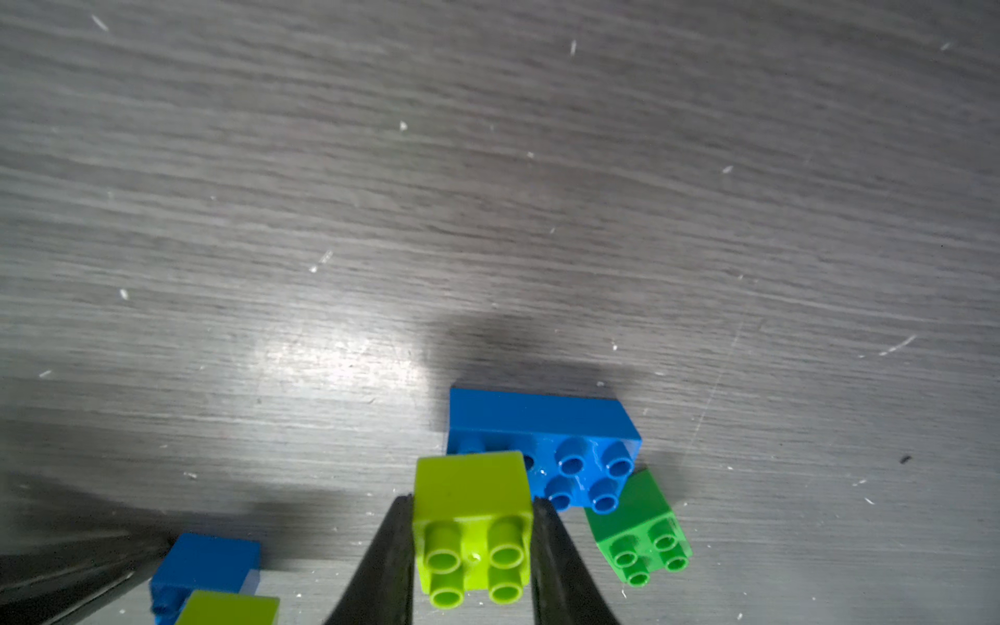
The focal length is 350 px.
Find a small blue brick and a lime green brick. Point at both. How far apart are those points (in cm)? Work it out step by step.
Small blue brick: at (578, 439), depth ≈ 11.2 cm
Lime green brick: at (474, 517), depth ≈ 8.5 cm
Difference in the image plane ≈ 3.4 cm
Depth difference = 11.2 − 8.5 = 2.7 cm
Distance = √(difference in the image plane² + depth difference²) = √(3.4² + 2.7²) = 4.3 cm
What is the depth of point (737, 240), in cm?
10.7
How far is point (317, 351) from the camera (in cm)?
11.4
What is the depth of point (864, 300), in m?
0.12
